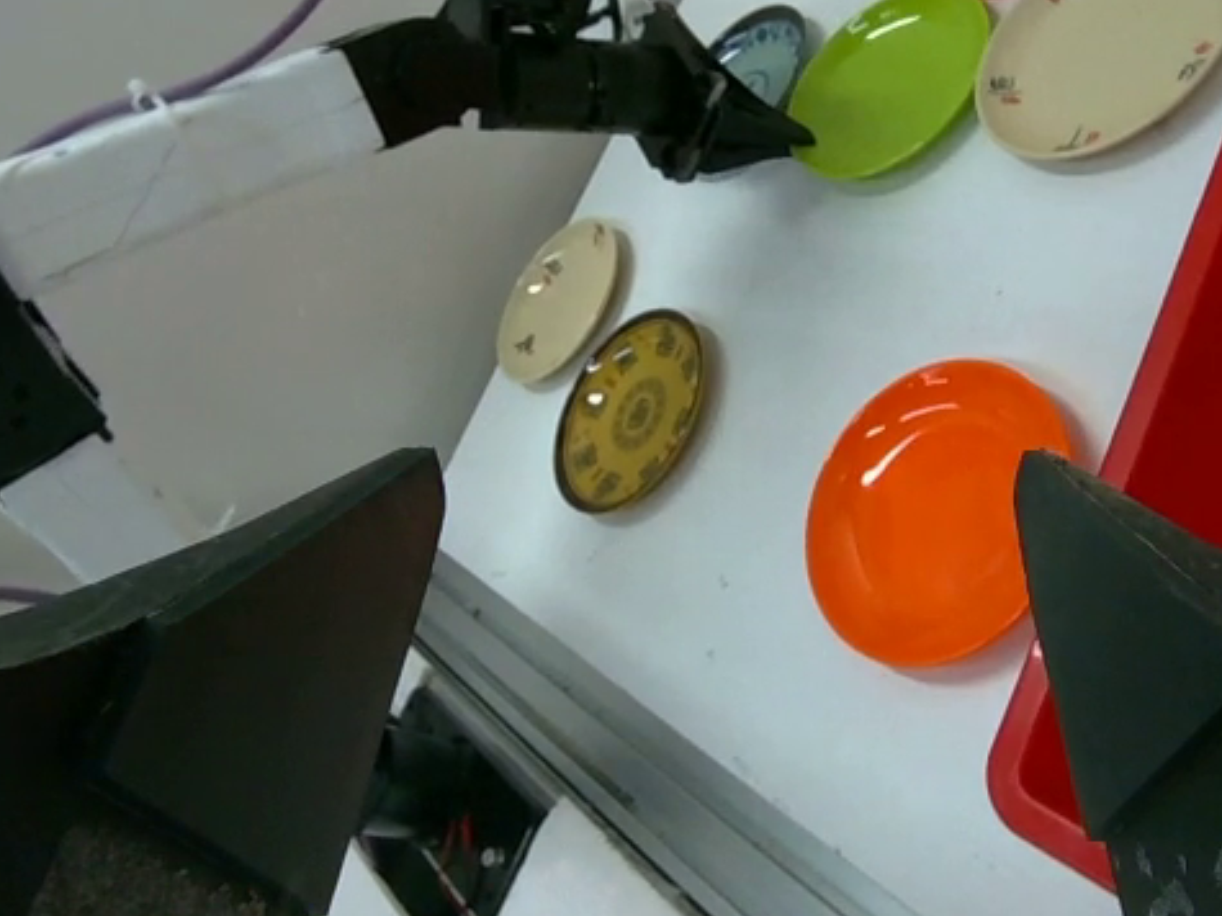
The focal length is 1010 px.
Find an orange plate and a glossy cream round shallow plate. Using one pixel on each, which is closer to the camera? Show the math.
Orange plate: pixel (914, 551), depth ≈ 48.7 cm
Glossy cream round shallow plate: pixel (1115, 37), depth ≈ 54.5 cm
Depths: 48.7 < 54.5
Closer to the camera: orange plate
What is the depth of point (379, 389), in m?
0.883
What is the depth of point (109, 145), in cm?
43.9
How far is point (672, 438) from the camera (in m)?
0.655
